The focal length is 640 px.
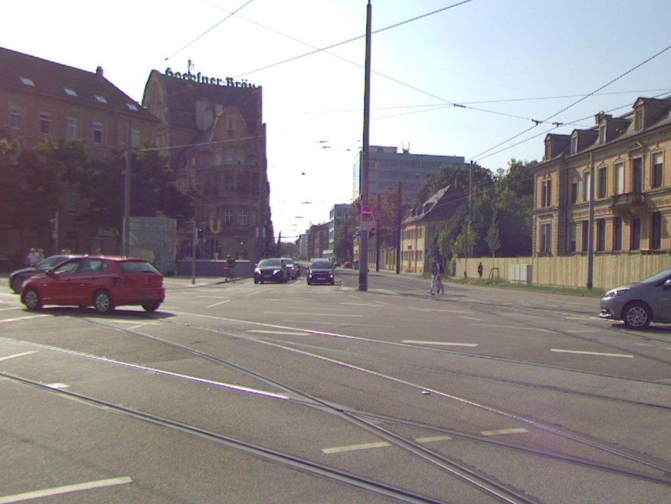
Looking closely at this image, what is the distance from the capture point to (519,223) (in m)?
70.6

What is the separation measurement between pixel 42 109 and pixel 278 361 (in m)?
61.6

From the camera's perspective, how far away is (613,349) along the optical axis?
34.2ft

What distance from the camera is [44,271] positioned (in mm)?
17887

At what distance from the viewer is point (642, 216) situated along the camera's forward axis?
45570mm

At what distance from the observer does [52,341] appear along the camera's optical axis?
1084 centimetres

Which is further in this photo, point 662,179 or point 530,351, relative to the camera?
point 662,179

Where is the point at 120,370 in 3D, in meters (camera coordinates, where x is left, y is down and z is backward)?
(2.59, 1.39, -8.14)

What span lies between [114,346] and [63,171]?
5366cm

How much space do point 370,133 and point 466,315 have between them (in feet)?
52.1

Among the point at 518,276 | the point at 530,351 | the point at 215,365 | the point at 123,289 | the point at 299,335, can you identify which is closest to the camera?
the point at 215,365

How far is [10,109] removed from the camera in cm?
6089

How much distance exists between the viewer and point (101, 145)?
6714 cm

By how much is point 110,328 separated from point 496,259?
50367 mm

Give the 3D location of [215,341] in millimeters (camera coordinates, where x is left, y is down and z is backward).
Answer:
(1972, 1438, -11011)

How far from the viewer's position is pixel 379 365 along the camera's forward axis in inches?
343

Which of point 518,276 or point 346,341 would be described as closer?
point 346,341

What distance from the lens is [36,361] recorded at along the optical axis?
8.78 meters

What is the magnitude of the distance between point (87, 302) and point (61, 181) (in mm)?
51427

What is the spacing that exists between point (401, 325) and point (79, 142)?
1890 inches

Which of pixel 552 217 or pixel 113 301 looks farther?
pixel 552 217

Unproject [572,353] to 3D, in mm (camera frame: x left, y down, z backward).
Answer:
(-3770, 1546, -9820)

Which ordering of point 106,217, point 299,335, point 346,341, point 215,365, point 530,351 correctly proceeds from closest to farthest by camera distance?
1. point 215,365
2. point 530,351
3. point 346,341
4. point 299,335
5. point 106,217
